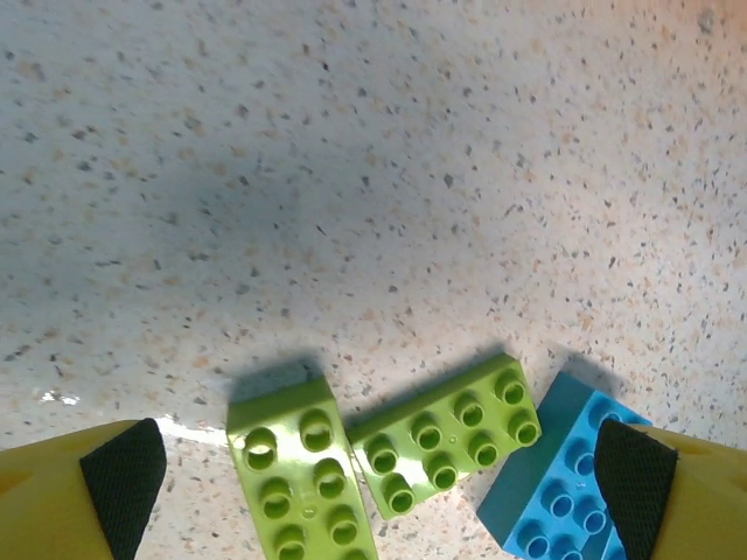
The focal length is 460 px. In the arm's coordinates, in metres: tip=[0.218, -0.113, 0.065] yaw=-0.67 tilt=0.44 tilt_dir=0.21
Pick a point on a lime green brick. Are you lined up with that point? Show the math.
Lime green brick: at (416, 449)
Spot straight below the gripper: (330, 362)
Gap right in the picture ≈ 0.027 m
Gap up in the picture ≈ -0.029 m
Picture right, in the arm's axes = (cos(yaw), sin(yaw)) = (cos(-0.67), sin(-0.67)) = (0.784, -0.621)
Picture up, in the arm's axes = (-sin(yaw), cos(yaw)) = (0.621, 0.784)
Move = gap right × picture right + gap up × picture up = 0.027 × (0.784, -0.621) + (-0.029) × (0.621, 0.784) = (0.003, -0.040) m
New position = tip + move = (0.218, -0.113) + (0.003, -0.040) = (0.221, -0.153) m
Length of the move = √(0.003² + (-0.040)²) = 0.040 m
Lined up (within 0.02 m)? 0.040 ≥ 0.02, so no
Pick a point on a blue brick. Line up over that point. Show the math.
Blue brick: at (543, 508)
Spot straight below the gripper: (330, 362)
Gap right in the picture ≈ 0.069 m
Gap up in the picture ≈ -0.052 m
Picture right, in the arm's axes = (cos(yaw), sin(yaw)) = (cos(-0.67), sin(-0.67)) = (0.784, -0.621)
Picture up, in the arm's axes = (-sin(yaw), cos(yaw)) = (0.621, 0.784)
Move = gap right × picture right + gap up × picture up = 0.069 × (0.784, -0.621) + (-0.052) × (0.621, 0.784) = (0.022, -0.084) m
New position = tip + move = (0.218, -0.113) + (0.022, -0.084) = (0.240, -0.197) m
Length of the move = √(0.022² + (-0.084)²) = 0.087 m
Lined up already (within 0.02 m)? 0.087 ≥ 0.02, so no
